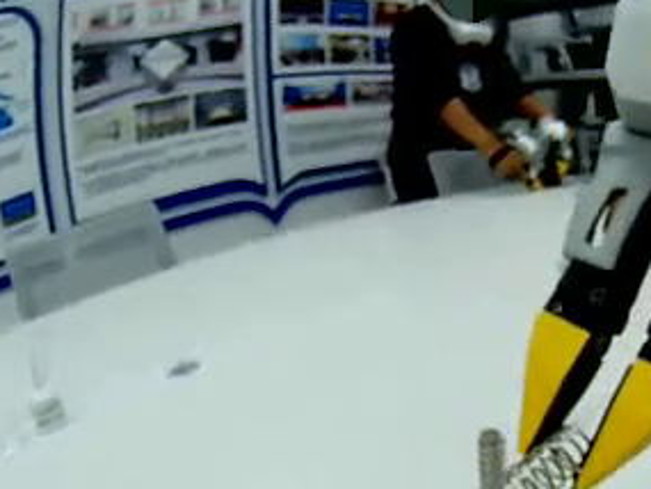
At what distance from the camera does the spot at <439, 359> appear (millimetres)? 447 millimetres
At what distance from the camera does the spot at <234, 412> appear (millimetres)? 422 millimetres
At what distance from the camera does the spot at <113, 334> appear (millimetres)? 711 millimetres
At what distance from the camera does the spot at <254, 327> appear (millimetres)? 622 millimetres
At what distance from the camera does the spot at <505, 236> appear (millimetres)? 881 millimetres
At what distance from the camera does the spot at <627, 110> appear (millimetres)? 147 millimetres
